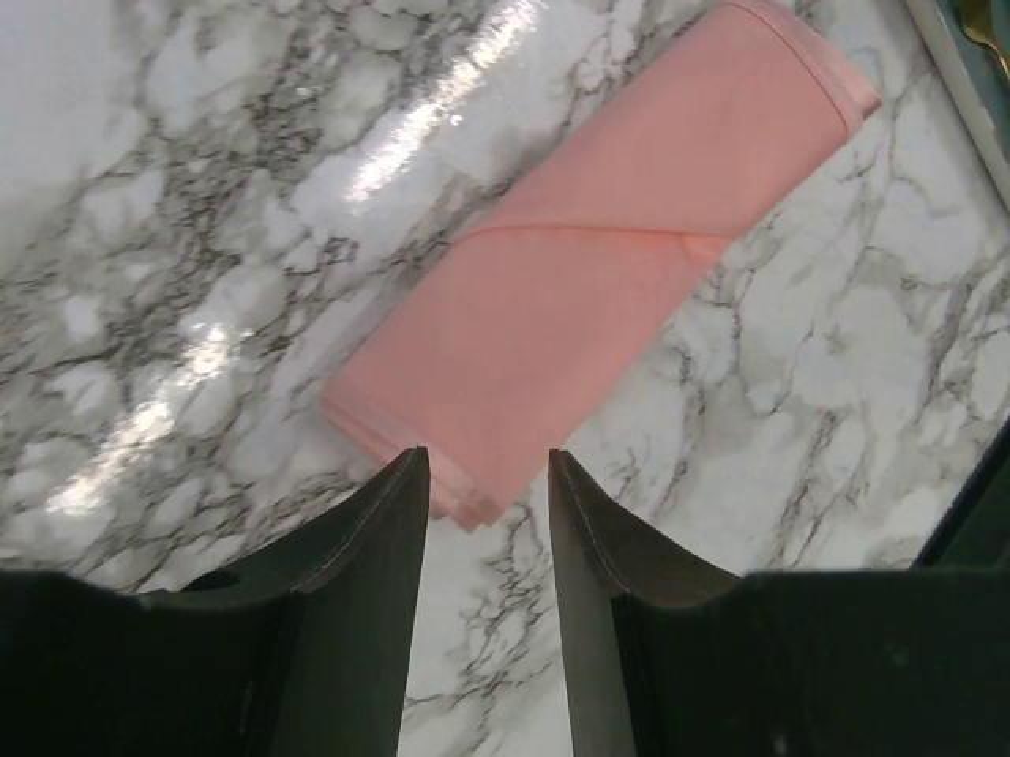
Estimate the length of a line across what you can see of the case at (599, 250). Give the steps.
Actual size: about 8.1 cm
Edges: (523, 180), (669, 315)
Size in the image = sqrt((669 - 523)^2 + (315 - 180)^2) = 199 px
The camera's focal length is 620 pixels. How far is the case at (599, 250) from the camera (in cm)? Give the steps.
Distance = focal length * actual size / size in the image = 620 * 8.1 / 199 = 25.2 cm
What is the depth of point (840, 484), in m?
0.335
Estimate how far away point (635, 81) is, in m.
0.253
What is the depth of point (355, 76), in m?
0.228
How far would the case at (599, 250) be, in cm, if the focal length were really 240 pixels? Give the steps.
Distance = focal length * actual size / size in the image = 240 * 8.1 / 199 = 9.8 cm
